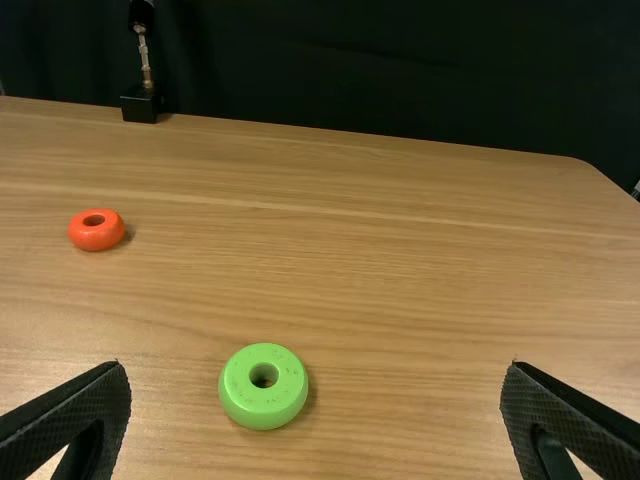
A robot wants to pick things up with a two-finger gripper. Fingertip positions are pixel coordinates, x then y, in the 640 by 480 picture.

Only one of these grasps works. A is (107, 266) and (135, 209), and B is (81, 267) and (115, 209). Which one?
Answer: B

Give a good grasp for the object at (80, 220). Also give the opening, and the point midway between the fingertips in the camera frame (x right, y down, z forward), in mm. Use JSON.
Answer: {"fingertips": [[57, 244], [138, 227]], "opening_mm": 64, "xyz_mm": [-186, -5, 336]}

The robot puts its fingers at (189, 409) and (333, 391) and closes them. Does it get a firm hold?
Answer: Yes

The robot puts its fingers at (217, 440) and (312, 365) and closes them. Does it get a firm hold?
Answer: Yes

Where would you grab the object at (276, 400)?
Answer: [[201, 391], [323, 394]]

